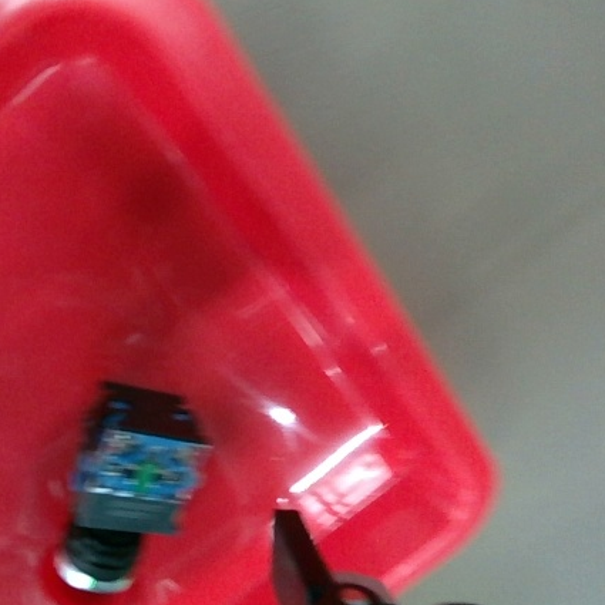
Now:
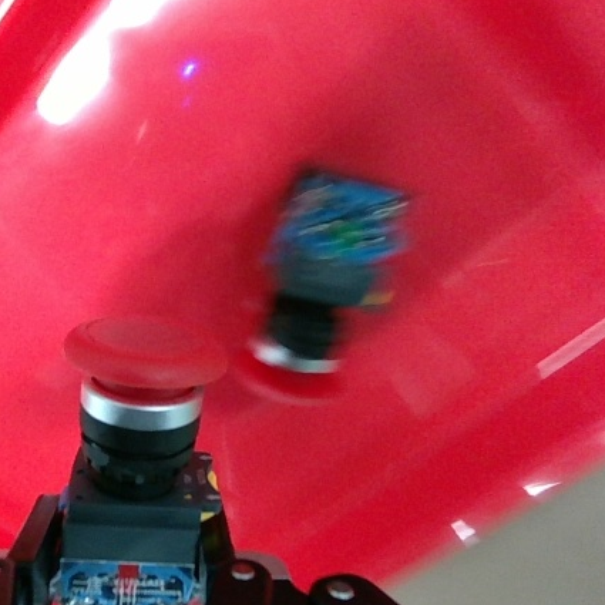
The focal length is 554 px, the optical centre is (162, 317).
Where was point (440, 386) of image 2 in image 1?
[232, 555]
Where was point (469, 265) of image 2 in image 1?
[255, 457]
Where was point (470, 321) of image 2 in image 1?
[256, 501]
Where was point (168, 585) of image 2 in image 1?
out of view
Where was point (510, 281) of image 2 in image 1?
[288, 467]
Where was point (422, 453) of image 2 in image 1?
out of view
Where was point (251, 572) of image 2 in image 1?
on the gripper
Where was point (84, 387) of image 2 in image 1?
out of view
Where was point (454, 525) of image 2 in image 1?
out of view
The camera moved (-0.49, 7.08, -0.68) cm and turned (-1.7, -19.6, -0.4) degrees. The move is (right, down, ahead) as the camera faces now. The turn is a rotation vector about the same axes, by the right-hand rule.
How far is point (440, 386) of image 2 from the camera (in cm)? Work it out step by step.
Match in image 1: (232, 555)
Lens distortion: small
Corrected for the turn = (232, 555) rotated by (1.7, 19.6, 0.4) degrees = (438, 562)
Shift in y = 562 − 386 = 176 px
Pixels from centre = 562 − 317 = 245 px
Depth = (focal length × move down − pixels from centre × move ahead) ÷ shift = (554 × 7.08 − 245 × (-0.68)) ÷ 176 = (3922.32 − (-166.6)) ÷ 176 = 4088.92 ÷ 176 = 23.2 cm
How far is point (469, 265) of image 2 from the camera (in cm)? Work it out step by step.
Match in image 1: (255, 457)
Lens distortion: small
Corrected for the turn = (255, 457) rotated by (1.7, 19.6, 0.4) degrees = (468, 458)
Shift in y = 458 − 265 = 193 px
Pixels from centre = 458 − 317 = 141 px
Depth = (focal length × move down − pixels from centre × move ahead) ÷ shift = (554 × 7.08 − 141 × (-0.68)) ÷ 193 = (3922.32 − (-95.88)) ÷ 193 = 4018.2 ÷ 193 = 20.8 cm
